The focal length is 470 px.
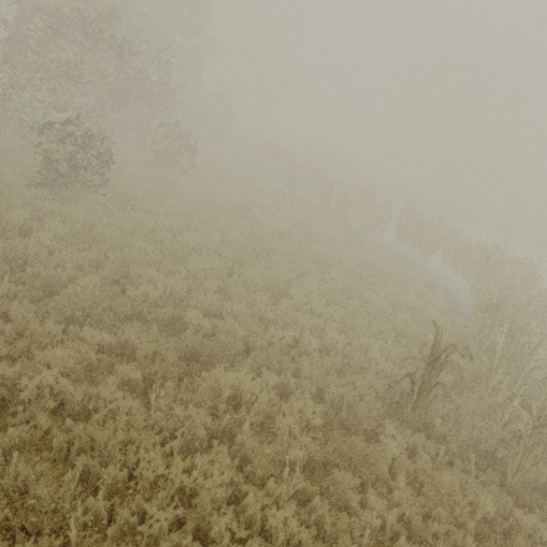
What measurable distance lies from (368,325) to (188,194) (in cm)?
960

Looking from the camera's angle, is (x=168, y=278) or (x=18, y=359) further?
(x=168, y=278)

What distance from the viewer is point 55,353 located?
7191 millimetres

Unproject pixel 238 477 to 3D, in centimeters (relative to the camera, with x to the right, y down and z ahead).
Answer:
(-39, 243, 605)

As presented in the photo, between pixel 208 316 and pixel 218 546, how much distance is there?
17.2 feet

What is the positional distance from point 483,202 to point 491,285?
2649 centimetres

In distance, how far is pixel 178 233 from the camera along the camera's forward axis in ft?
45.8

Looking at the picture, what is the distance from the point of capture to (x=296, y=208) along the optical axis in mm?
20051

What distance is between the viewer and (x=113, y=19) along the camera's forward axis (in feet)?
55.9

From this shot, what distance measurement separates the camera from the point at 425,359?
7.65 m

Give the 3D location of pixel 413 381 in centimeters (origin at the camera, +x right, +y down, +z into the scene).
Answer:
(232, 173, 778)

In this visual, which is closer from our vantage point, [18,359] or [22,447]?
[22,447]

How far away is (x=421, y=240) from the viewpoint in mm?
20448

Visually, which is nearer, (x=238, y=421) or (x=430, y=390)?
(x=238, y=421)

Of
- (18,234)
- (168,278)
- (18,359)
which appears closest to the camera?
(18,359)

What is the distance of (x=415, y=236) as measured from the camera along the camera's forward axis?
816 inches

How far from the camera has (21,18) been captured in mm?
17991

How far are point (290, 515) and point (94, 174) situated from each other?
12229 millimetres

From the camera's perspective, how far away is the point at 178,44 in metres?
26.6

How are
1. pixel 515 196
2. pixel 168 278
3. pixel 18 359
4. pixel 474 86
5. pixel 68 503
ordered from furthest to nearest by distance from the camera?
pixel 474 86 → pixel 515 196 → pixel 168 278 → pixel 18 359 → pixel 68 503

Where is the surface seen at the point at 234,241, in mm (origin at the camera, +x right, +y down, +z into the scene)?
(-1145, -1014, 14341)
